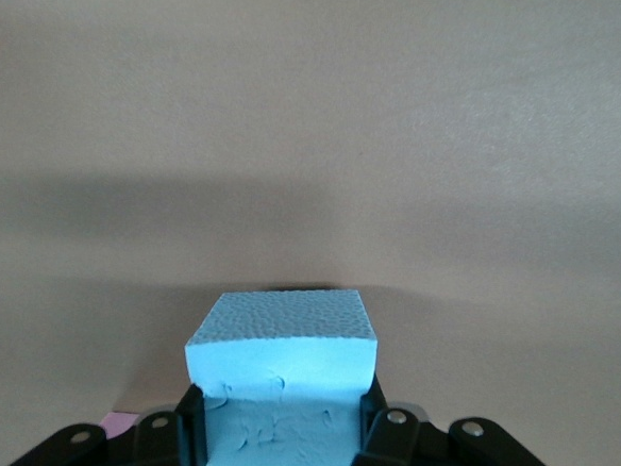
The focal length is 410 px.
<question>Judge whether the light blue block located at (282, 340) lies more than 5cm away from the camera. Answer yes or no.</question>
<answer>yes</answer>
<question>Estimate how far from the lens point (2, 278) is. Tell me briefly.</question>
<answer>21.7cm or so.</answer>
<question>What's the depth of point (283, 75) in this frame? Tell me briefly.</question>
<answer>The camera is 18.9cm from point (283, 75).</answer>
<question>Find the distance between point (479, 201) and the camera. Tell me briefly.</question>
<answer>Point (479, 201) sits about 19.2cm away.</answer>
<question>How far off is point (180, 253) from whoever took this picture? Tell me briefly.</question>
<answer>About 20.6cm from the camera.</answer>
